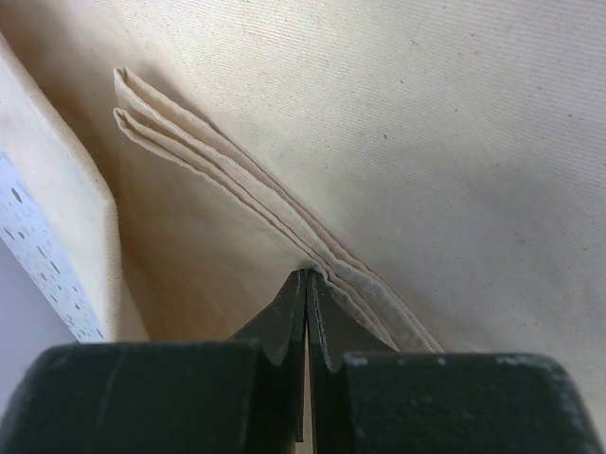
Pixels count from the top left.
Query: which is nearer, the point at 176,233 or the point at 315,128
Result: Should be the point at 315,128.
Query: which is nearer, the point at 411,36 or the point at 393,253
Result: Should be the point at 411,36.
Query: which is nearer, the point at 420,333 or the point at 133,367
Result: Should be the point at 133,367.
